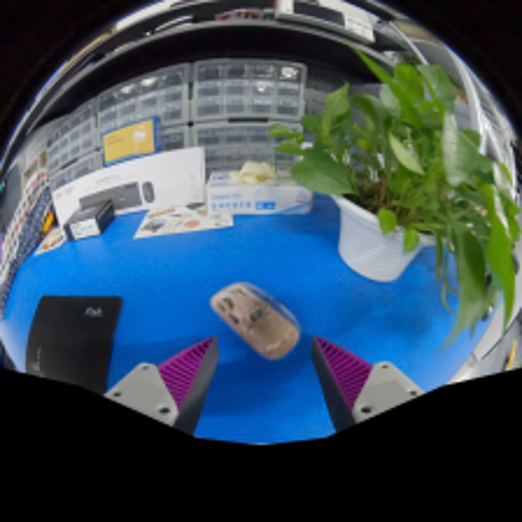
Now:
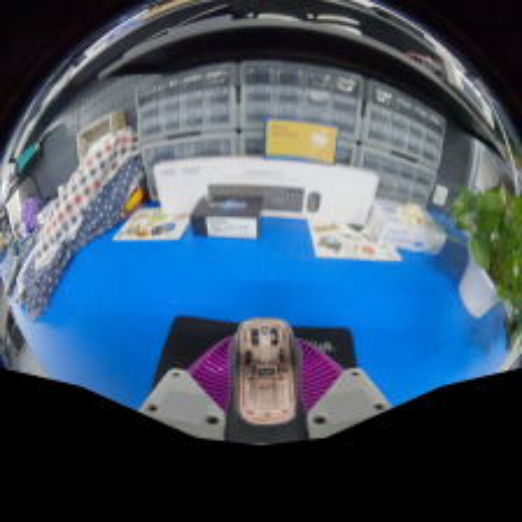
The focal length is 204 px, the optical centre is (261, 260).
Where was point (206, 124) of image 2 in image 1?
[81, 151]
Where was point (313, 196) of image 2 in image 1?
[147, 187]
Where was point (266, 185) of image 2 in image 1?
[111, 188]
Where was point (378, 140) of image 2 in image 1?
[212, 114]
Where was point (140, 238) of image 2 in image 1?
[45, 251]
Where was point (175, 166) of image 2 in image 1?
[62, 189]
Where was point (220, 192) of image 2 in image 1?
[85, 203]
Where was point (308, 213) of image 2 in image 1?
[147, 203]
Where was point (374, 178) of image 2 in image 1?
[199, 151]
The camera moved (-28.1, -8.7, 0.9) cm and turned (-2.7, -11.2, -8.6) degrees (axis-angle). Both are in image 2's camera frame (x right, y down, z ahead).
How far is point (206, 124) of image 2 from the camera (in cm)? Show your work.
In image 1: (81, 151)
Lens distortion: too large to triangulate
Estimated depth ≈ 40.0 cm
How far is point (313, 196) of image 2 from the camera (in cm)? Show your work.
In image 1: (147, 187)
Lens distortion: too large to triangulate
Estimated depth ≈ 43.9 cm
